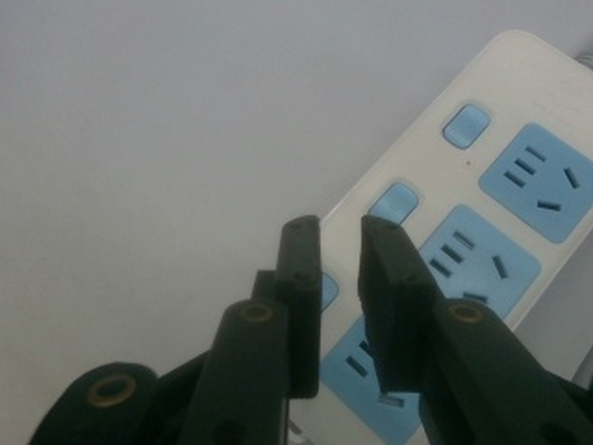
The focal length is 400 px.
The blue sockets at (543, 182) has a depth from the camera of 13.9 centimetres.
The blue switch buttons at (395, 201) sits 14.2 centimetres from the camera.
From the lens, the white power strip at (503, 112) is about 14.9 centimetres away.
